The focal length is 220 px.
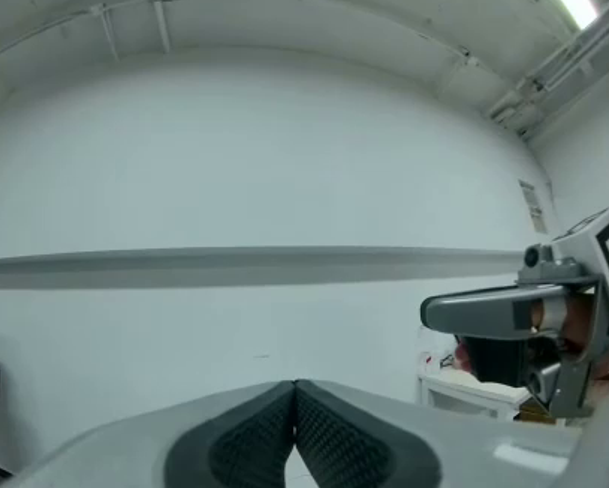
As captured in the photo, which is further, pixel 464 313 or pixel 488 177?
pixel 488 177

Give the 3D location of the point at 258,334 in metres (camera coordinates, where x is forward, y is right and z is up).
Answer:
(1.012, -0.223, -0.435)

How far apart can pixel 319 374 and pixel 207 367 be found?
0.554m

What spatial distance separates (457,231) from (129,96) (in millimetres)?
2260

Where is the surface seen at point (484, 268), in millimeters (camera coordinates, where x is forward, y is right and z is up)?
(1456, 1356, -150)

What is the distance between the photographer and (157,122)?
1.090 m

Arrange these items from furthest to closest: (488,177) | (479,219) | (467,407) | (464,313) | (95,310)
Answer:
(488,177)
(479,219)
(467,407)
(95,310)
(464,313)

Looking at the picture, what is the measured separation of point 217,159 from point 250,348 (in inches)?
37.66

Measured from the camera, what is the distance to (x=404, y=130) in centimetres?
147.0

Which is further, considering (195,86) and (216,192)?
(195,86)

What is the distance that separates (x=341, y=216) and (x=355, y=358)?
73.8 centimetres

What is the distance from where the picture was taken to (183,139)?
108.2 centimetres

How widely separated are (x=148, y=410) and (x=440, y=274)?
72.51 inches

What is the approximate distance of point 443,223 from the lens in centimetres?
128.3

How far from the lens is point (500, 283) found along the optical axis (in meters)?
1.459

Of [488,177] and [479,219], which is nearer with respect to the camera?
[479,219]

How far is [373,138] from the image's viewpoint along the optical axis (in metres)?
1.364

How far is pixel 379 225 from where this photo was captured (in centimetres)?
116.3

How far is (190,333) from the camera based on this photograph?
3.106ft

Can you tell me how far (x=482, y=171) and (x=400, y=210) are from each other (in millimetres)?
1082

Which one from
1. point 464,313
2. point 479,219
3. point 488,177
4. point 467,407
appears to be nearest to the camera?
point 464,313

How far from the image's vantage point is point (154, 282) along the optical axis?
98.4 cm

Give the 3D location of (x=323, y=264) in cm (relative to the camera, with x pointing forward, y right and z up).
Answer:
(119.3, 10.4, -10.6)
